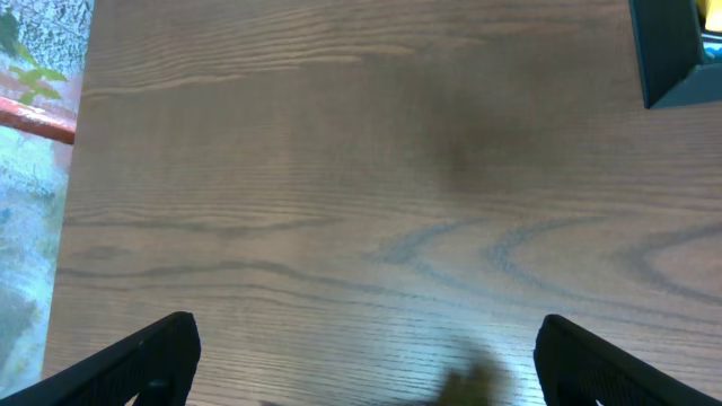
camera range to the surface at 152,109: 20 in
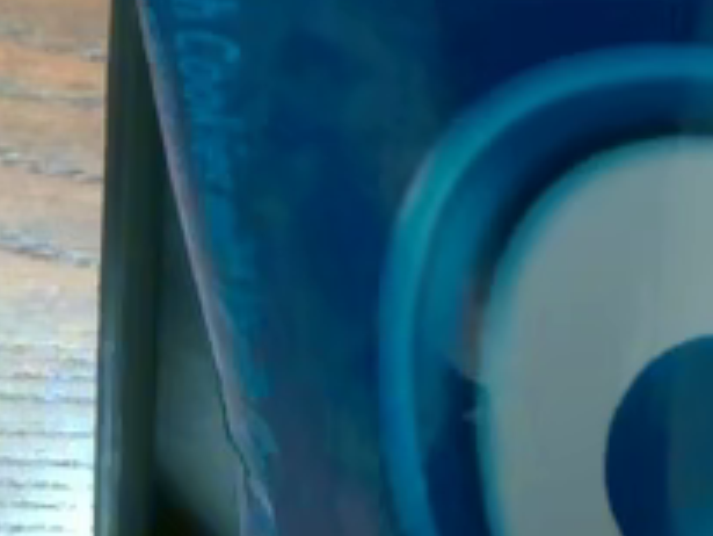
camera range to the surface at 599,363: 2 in
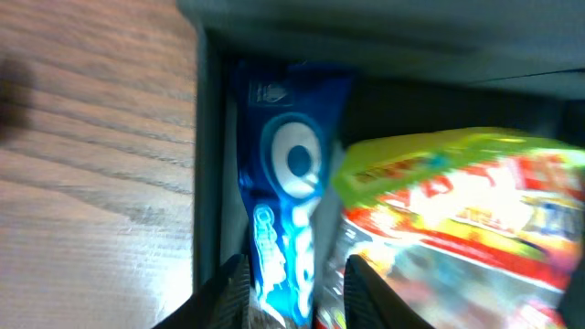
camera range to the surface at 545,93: 6 in
